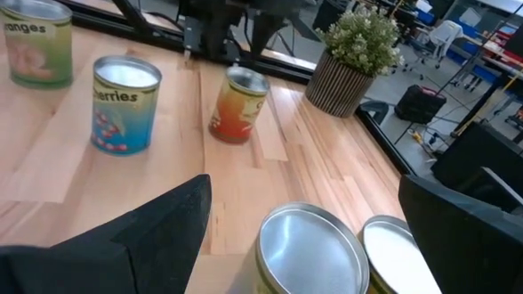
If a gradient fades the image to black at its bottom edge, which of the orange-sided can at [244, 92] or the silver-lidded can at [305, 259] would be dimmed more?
the silver-lidded can
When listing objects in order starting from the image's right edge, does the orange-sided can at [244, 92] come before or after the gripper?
after
